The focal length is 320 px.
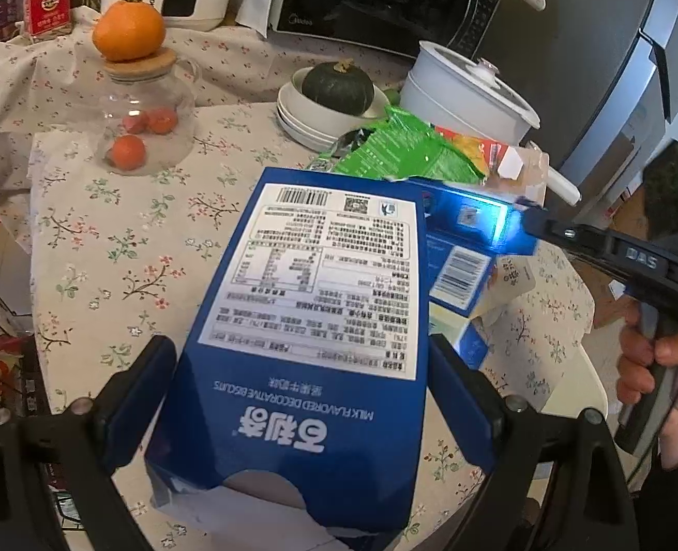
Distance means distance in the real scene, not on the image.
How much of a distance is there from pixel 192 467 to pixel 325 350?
6.0 cm

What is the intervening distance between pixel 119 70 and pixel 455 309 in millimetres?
365

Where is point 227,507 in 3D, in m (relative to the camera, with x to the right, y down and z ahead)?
(-0.030, 0.072, 0.073)

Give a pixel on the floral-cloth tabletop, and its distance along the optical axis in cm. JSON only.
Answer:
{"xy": [114, 257], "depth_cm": 23.7}

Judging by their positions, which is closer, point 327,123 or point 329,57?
point 327,123

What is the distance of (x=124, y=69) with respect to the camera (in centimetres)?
20.9

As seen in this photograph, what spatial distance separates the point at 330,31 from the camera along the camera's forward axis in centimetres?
40.4

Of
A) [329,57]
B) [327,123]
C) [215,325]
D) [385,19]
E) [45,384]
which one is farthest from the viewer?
[329,57]

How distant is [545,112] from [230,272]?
0.81 m

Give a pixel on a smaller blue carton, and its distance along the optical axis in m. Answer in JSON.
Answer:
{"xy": [466, 242], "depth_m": 0.216}

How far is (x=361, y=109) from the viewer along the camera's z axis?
386 millimetres

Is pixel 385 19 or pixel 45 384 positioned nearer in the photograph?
pixel 45 384

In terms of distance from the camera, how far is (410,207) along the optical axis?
15.7 centimetres

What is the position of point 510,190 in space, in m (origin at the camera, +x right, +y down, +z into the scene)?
(0.245, -0.113, 0.389)

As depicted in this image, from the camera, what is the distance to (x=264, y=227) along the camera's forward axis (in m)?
0.14

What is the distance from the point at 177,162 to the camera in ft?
1.07

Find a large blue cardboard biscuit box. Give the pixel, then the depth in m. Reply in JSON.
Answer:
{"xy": [305, 319], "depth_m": 0.116}

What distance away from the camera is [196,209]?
29.9 cm

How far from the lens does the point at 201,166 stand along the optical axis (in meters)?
0.34

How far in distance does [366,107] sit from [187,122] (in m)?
0.24
